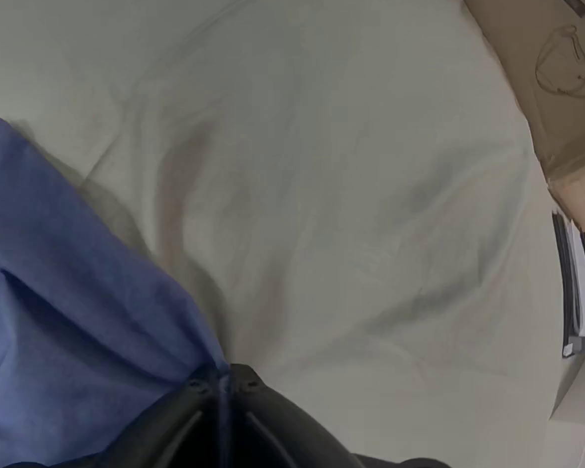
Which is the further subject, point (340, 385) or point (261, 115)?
point (261, 115)

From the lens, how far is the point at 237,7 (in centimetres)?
15.8

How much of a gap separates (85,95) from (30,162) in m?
0.05

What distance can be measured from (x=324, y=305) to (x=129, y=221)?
8.9cm

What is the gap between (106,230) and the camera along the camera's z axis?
0.303 ft

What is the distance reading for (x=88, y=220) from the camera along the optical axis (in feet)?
0.30

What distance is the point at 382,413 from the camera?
119mm

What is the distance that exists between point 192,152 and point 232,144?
0.02 metres

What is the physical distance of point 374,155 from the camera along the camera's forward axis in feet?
0.50

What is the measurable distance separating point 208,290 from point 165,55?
0.426 ft

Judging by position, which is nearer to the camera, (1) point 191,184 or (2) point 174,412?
(2) point 174,412

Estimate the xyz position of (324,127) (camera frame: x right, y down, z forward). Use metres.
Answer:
(0.019, -0.056, 0.146)

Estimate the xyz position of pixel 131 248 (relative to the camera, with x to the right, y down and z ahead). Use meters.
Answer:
(-0.061, 0.005, 0.097)

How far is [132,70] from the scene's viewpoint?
0.12m

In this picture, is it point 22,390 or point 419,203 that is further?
point 419,203

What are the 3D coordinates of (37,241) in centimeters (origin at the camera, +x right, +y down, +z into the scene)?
(-10.0, 0.2, 8.1)

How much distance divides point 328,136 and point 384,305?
8.8cm

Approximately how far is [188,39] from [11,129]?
0.366 feet

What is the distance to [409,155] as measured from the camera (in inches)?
6.48

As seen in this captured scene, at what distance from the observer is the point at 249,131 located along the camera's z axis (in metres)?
0.13

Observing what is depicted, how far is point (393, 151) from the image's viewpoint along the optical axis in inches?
6.29
